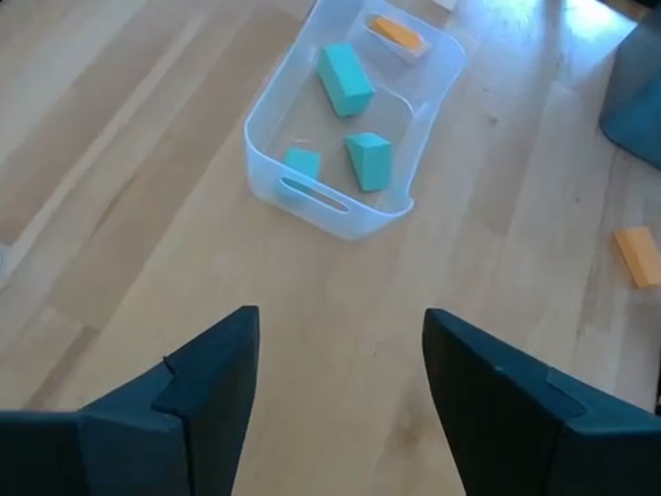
As the crow flies, the surface at (590, 320) to the surface at (215, 32) is 46.6 centimeters.
Of the surface at (550, 412) and the surface at (215, 32), the one in front from the camera's view is the surface at (550, 412).
The camera is separated from the surface at (13, 234) by 32.7 centimeters.
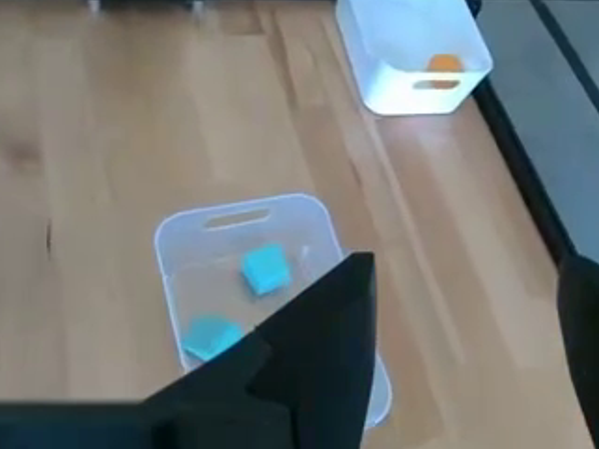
As the crow flies, the surface at (555, 189) to the surface at (2, 189) is 166.0 centimeters.
Of the surface at (577, 41) and the surface at (2, 189), the one in front from the camera's view is the surface at (2, 189).
The camera is separated from the surface at (137, 49) by 65.7 centimeters.
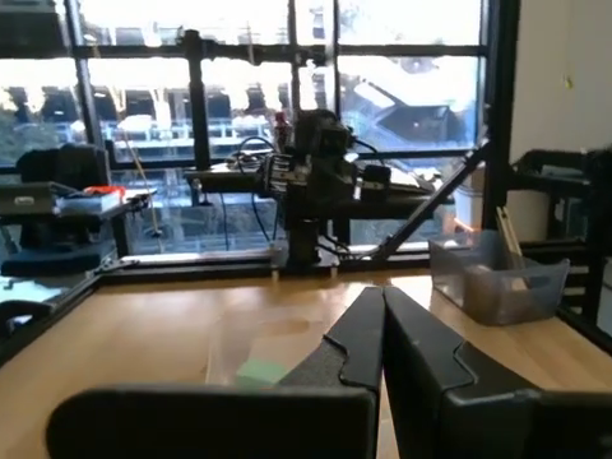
As the crow flies, the surface at (89, 94) to the surface at (370, 77) is 218.2 centimeters.
Of the surface at (533, 97) and the surface at (305, 296), the one in front from the camera's view is the surface at (305, 296).
The camera is separated from the surface at (370, 77) by 346.5 centimeters.
